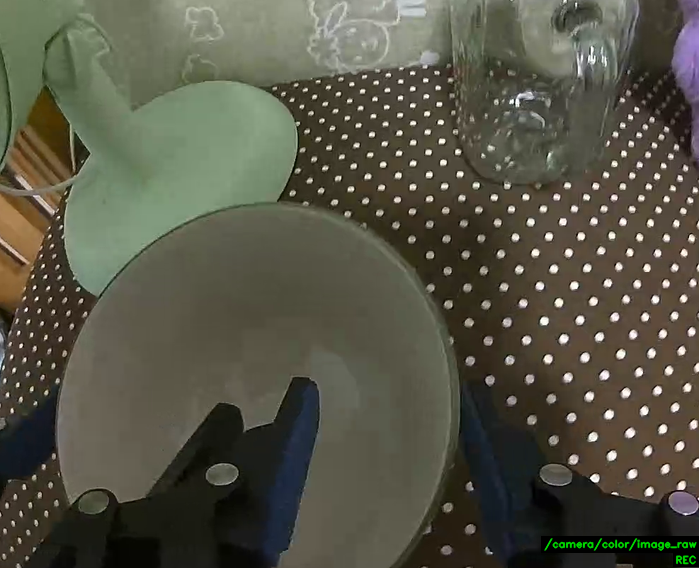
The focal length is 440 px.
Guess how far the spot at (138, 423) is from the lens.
It's about 0.132 meters away.
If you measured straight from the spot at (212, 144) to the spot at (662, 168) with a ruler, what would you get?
Around 0.258 meters.
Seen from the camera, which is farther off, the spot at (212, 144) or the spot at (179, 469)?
the spot at (212, 144)
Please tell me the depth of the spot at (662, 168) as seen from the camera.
It's roughly 0.192 meters from the lens.
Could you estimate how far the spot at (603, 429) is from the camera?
It's about 0.142 meters away.
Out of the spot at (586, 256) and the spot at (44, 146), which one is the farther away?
The spot at (44, 146) is further.
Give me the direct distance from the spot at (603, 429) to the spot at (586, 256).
Approximately 0.079 meters.
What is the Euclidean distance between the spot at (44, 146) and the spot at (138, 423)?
0.295 meters or so.
